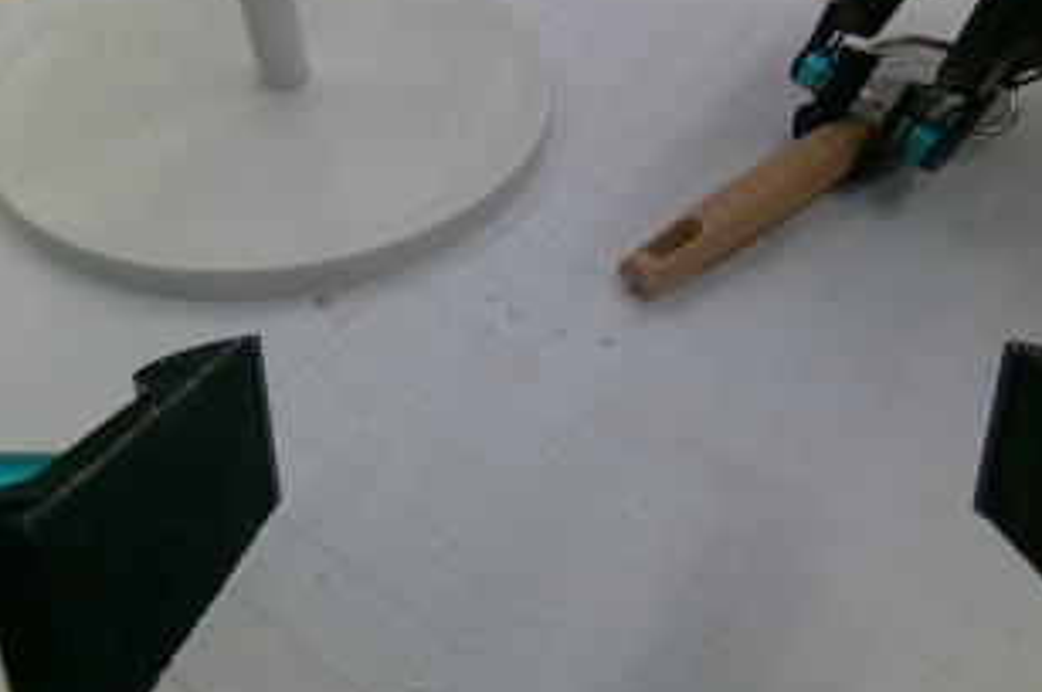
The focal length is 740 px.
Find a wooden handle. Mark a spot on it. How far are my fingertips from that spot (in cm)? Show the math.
Where the fingertips would meet: pixel (616, 378), depth ~ 11.4 cm
Wooden handle: pixel (765, 195), depth ~ 25.2 cm
Forward = object depth - fingertip depth = 25.2 - 11.4 = 13.8 cm
Right of the fingertips ~ 6.3 cm
Down from the fingertips ~ -5.4 cm
Total distance = sqrt(forward**2 + right**2 + down**2) = sqrt(13.8**2 + 6.3**2 + (-5.4)**2) = 16.1 cm
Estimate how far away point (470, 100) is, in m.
0.288
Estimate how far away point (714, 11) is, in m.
0.370
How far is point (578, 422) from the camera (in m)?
0.210
